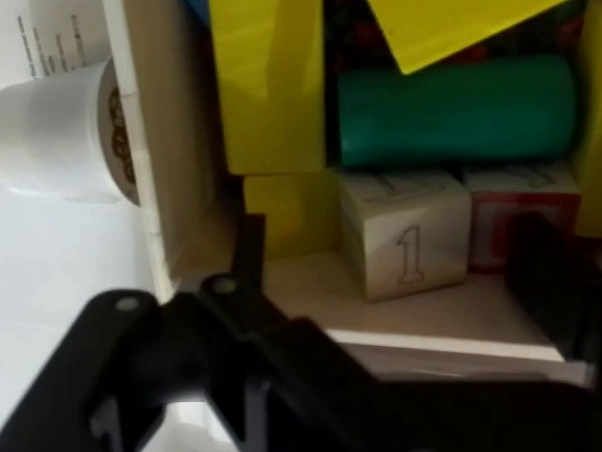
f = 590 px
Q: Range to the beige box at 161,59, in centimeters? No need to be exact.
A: Depth: 15 cm.
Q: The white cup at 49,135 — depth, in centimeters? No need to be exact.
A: I'd estimate 17 cm.
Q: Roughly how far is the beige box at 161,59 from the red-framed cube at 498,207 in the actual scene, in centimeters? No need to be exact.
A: Best guess: 10 cm.
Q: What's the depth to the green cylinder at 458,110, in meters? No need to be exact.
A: It's roughly 0.15 m from the lens.
